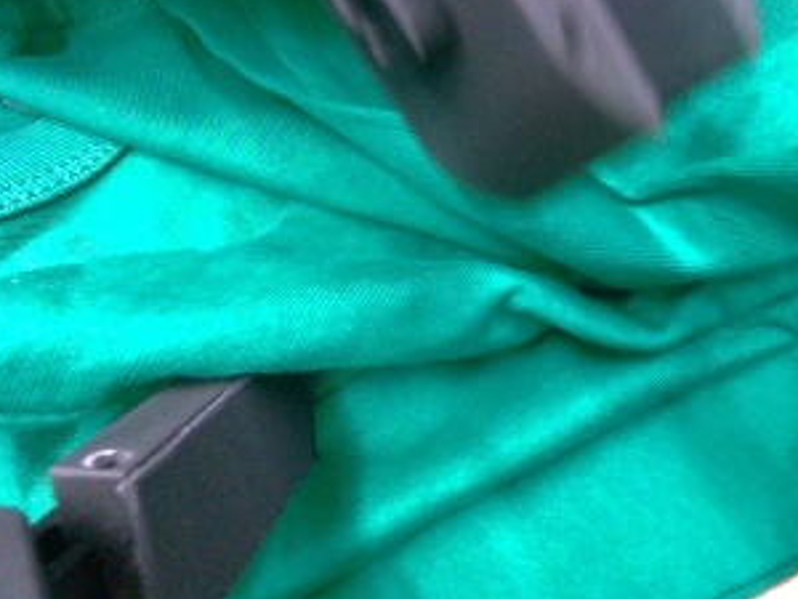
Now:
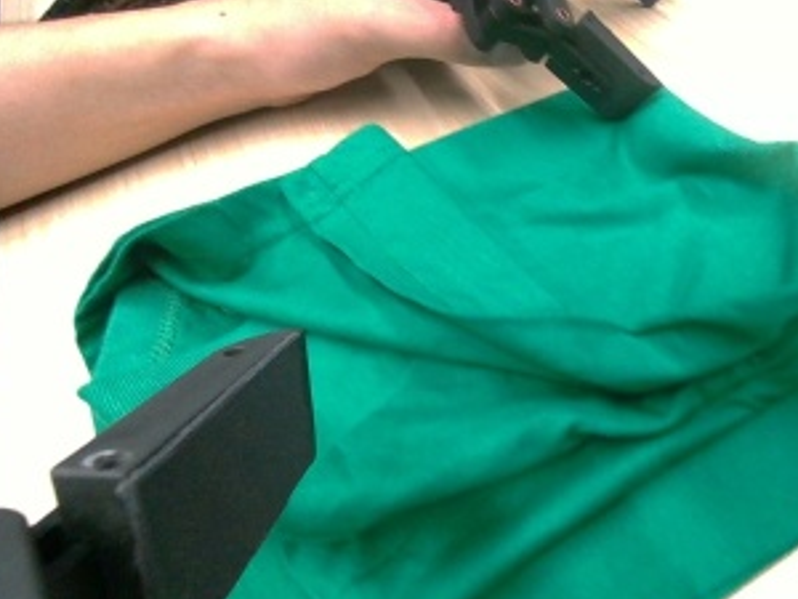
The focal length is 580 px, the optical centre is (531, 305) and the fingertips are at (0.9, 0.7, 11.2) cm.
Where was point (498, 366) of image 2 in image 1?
[412, 226]
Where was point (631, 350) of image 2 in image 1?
[622, 219]
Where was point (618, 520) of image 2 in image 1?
[569, 477]
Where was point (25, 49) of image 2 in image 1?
out of view
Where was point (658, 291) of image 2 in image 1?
[675, 136]
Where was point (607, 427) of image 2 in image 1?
[569, 327]
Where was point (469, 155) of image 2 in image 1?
out of view
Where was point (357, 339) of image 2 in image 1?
[202, 164]
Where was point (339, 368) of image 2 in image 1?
[169, 206]
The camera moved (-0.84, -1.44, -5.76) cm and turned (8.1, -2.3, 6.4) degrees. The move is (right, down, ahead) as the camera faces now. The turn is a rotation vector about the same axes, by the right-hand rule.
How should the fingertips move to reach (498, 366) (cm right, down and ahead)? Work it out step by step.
In image 1: (412, 226)
Lens distortion: small
With the camera's turn undone = (412, 226) rotated by (-8.1, 2.3, -6.4) degrees = (433, 321)
Parallax in x = 433 - 498 = -65 px
Pixels from centre = 433 - 531 = -98 px
Depth = (focal length * move right - pixels from centre * move ahead) / parallax = (580 * (-0.84) - (-98) * (-5.76)) / (-65) = (-487.2 - 564.48) / (-65) = -1051.68 / (-65) = 16.2 cm
Right of the camera = (x - centre x) * depth / focal length = (498 - 531) * 16.2 / 580 = -0.9 cm
Down from the camera = (y - centre y) * depth / focal length = (366 - 305) * 16.2 / 580 = 1.7 cm
Offset = (right, down, depth) - fingertips = (-0.9, 1.7, 16.2) - (0.9, 0.7, 11.2) = (-1.8, 1.0, 5.0) cm
If I closed now, would that point be between the fingertips? no
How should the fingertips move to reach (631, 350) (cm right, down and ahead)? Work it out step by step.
In image 1: (622, 219)
Lens distortion: small
With the camera's turn undone = (622, 219) rotated by (-8.1, 2.3, -6.4) degrees = (639, 290)
Parallax in y = 290 - 350 = -60 px
Pixels from centre = 290 - 305 = -15 px
Depth = (focal length * move down - pixels from centre * move ahead) / parallax = (580 * (-1.44) - (-15) * (-5.76)) / (-60) = (-835.2 - 86.4) / (-60) = -921.6 / (-60) = 15.4 cm
Right of the camera = (x - centre x) * depth / focal length = (631 - 531) * 15.4 / 580 = 2.7 cm
Down from the camera = (y - centre y) * depth / focal length = (350 - 305) * 15.4 / 580 = 1.2 cm
Offset = (right, down, depth) - fingertips = (2.7, 1.2, 15.4) - (0.9, 0.7, 11.2) = (1.8, 0.5, 4.2) cm
If I closed now, would that point be between the fingertips? no
